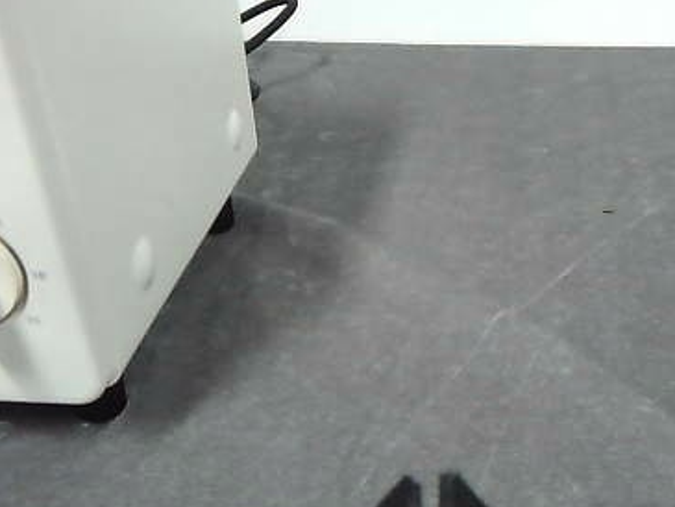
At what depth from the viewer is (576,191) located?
0.453m

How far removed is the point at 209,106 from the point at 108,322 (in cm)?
12.6

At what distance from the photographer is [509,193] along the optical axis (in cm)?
45.5

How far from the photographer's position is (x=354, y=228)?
0.430 metres

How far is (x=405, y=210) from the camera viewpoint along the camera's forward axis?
0.446 meters

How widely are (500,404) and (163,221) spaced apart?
0.470ft

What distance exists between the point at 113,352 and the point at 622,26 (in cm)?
52.2

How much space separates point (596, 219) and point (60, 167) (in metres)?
0.276

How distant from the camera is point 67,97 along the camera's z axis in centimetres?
25.1

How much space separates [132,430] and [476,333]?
14.0cm

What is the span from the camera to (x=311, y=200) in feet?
1.509

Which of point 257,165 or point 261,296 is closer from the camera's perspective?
point 261,296

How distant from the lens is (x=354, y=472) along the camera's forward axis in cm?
28.2

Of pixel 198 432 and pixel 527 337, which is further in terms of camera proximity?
pixel 527 337

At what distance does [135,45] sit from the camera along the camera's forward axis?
295mm

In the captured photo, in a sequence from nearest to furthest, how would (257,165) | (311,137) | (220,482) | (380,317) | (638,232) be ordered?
(220,482) < (380,317) < (638,232) < (257,165) < (311,137)

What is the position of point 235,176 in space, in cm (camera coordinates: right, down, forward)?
(-4.8, -3.6, 40.9)

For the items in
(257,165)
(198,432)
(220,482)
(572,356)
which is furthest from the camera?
(257,165)

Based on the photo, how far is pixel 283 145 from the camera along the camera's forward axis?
20.78 inches

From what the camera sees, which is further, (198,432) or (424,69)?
(424,69)

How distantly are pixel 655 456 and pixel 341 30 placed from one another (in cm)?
50.0

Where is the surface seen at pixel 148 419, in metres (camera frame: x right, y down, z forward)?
(-0.069, 0.061, 0.314)

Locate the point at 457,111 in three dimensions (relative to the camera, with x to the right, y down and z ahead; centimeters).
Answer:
(8.1, -9.5, 56.2)
